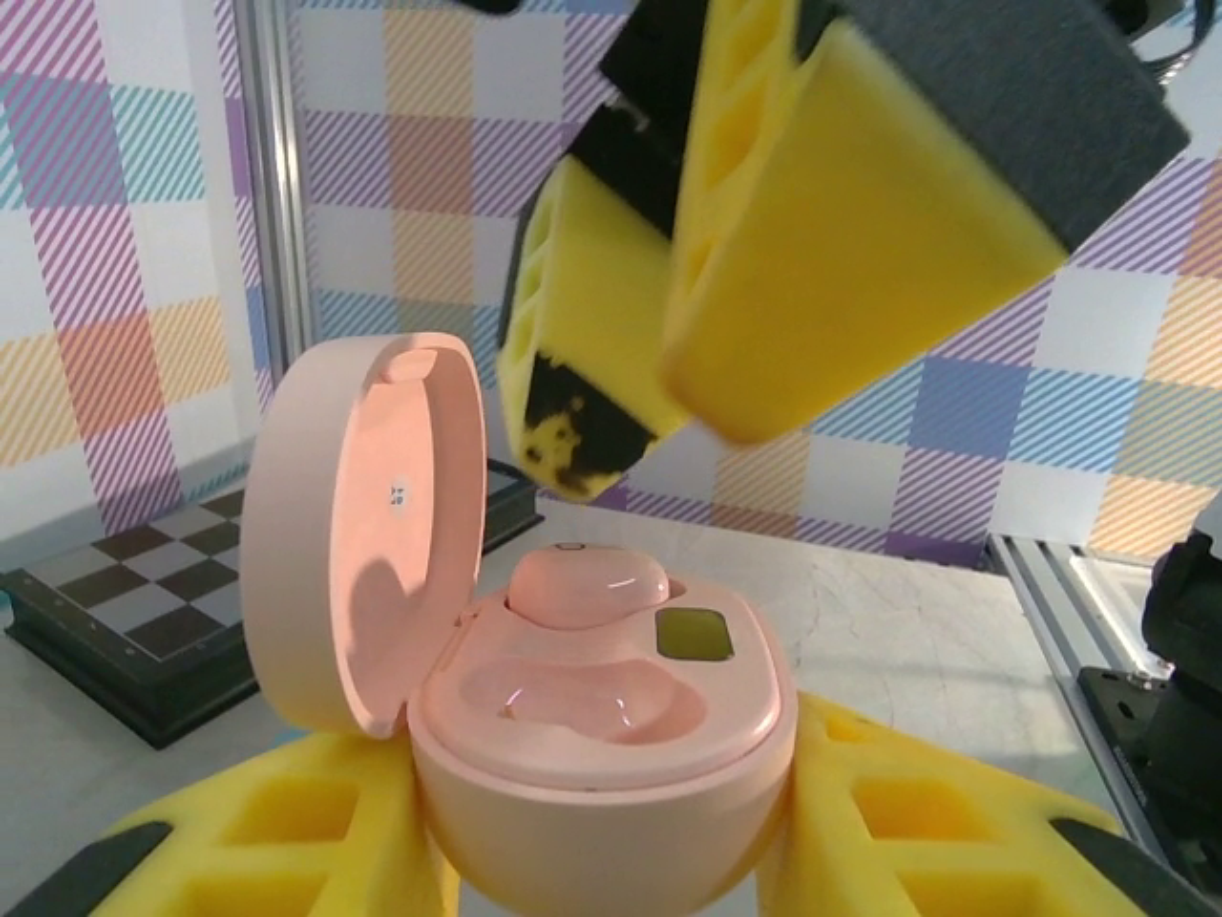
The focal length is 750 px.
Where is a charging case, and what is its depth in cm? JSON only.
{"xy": [611, 767], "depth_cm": 5.9}
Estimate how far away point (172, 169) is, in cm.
65.0
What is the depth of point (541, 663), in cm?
7.7
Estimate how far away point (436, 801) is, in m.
0.066
